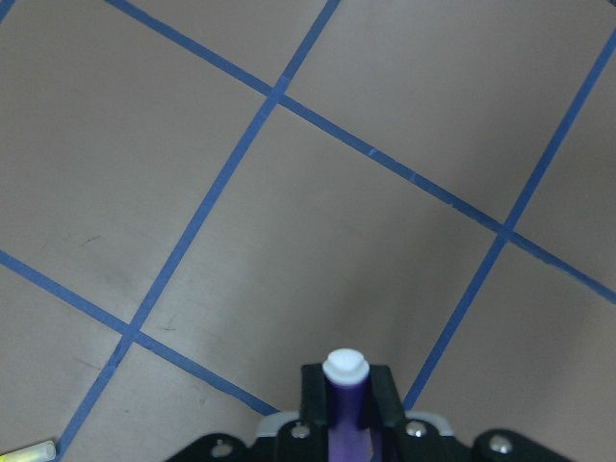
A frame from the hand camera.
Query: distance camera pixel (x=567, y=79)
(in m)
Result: 0.411m
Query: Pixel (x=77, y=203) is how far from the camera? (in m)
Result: 0.382m
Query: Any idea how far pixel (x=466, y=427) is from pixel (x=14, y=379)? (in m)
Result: 0.388m
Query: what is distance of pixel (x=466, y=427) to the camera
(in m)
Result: 0.393m
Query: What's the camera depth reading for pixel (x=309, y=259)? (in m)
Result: 0.390m
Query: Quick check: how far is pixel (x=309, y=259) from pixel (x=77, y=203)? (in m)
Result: 0.204m
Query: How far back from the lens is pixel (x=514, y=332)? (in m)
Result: 0.398m
